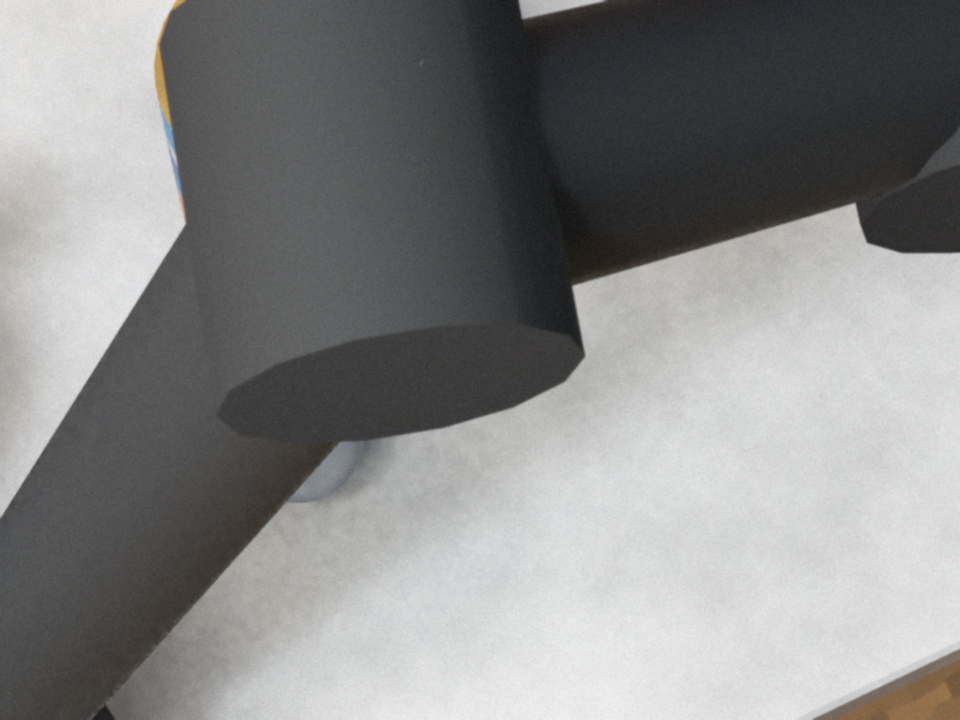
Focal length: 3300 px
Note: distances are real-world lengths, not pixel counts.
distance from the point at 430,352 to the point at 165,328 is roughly 7.8 centimetres
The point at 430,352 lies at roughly 50.7 centimetres from the camera.
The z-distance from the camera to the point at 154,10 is 106.1 centimetres.
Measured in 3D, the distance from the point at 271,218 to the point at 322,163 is 1.2 centimetres.
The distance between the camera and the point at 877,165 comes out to 58.4 centimetres.
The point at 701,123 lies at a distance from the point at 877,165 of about 4.9 centimetres.
